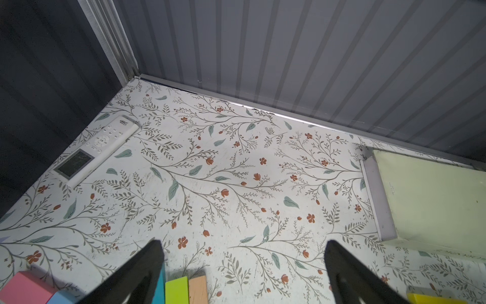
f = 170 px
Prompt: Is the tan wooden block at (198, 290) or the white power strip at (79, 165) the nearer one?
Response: The tan wooden block.

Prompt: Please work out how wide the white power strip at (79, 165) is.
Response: About 53mm.

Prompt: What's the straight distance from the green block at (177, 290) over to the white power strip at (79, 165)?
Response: About 271mm.

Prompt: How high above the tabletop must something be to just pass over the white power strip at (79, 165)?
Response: About 18mm.

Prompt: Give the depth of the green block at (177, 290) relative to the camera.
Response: About 238mm.

